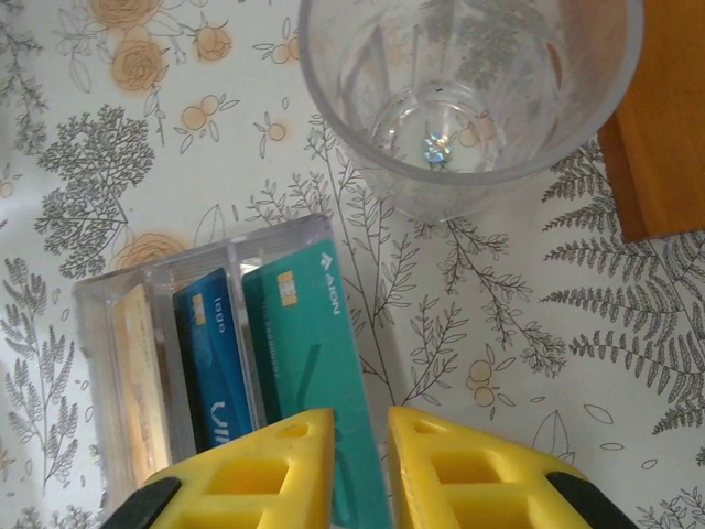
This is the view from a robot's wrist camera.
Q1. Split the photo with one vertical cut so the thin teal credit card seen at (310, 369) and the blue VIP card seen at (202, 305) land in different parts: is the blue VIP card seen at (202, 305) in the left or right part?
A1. Left.

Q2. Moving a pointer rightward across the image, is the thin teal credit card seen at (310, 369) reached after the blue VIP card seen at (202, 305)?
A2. Yes.

